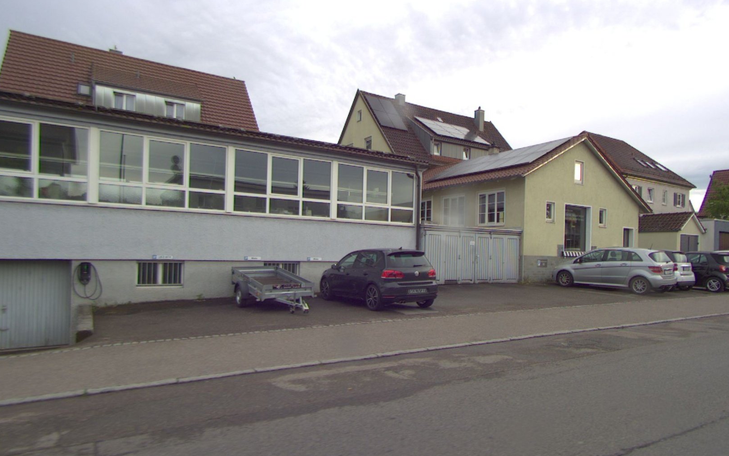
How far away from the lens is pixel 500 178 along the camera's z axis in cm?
1976

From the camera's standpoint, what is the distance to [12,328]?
34.1 ft

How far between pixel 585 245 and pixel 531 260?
13.3 feet

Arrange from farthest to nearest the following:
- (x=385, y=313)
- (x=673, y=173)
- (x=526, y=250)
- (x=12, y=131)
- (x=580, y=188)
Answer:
(x=673, y=173) → (x=580, y=188) → (x=526, y=250) → (x=12, y=131) → (x=385, y=313)

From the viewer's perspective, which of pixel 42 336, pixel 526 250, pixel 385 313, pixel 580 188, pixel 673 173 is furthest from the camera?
pixel 673 173

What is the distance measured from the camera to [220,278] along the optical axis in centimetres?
1268

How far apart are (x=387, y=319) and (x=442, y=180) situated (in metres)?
14.9

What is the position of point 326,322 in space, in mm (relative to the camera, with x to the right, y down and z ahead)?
(-734, 1760, 8474)

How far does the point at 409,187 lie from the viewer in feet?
54.4

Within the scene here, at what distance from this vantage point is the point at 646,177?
1502 inches

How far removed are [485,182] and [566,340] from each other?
13.5 m

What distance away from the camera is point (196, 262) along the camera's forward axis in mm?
12354

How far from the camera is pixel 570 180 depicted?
20.6m

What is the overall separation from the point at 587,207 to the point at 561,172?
254 cm

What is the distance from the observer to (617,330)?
897cm

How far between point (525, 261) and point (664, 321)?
8.56 metres

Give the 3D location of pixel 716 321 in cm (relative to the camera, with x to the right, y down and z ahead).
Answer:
(812, 208, 1022)

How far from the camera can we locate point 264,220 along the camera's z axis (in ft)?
43.8

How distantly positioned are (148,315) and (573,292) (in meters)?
12.8

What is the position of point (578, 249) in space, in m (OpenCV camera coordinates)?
(9.96, 0.99, 20.68)

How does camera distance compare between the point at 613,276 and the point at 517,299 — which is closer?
the point at 517,299

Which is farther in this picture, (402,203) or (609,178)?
(609,178)

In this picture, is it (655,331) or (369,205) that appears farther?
(369,205)
